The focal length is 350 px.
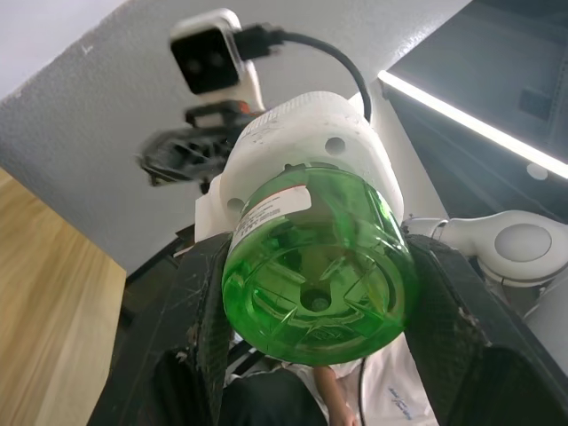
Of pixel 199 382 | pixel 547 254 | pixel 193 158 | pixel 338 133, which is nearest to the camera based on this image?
pixel 199 382

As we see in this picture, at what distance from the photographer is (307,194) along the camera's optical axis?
8.0 cm

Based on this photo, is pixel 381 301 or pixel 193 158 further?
pixel 193 158

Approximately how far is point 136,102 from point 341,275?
626 mm

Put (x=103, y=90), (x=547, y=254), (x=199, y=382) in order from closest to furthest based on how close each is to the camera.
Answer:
1. (x=199, y=382)
2. (x=547, y=254)
3. (x=103, y=90)

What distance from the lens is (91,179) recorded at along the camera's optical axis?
0.660 metres

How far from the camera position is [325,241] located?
0.071m

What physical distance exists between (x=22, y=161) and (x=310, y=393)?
0.868m

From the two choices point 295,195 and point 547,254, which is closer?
point 295,195

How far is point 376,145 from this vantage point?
10.8cm

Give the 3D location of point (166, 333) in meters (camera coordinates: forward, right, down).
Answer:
(0.060, -0.020, 0.021)

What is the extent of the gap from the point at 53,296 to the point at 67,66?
363 millimetres

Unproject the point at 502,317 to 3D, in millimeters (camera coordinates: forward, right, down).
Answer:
(61, 39, 19)

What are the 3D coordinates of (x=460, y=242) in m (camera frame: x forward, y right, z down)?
(0.317, 0.163, 0.031)

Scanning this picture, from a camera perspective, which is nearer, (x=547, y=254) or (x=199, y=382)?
(x=199, y=382)

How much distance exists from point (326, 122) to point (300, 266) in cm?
5.1

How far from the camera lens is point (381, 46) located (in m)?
0.773

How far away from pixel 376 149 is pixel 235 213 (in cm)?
5.0

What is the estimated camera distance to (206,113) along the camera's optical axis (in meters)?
0.236

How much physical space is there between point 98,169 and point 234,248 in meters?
0.670

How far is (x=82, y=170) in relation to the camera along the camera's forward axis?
0.634m

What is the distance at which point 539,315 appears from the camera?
0.808 ft

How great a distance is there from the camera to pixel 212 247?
3.23 inches
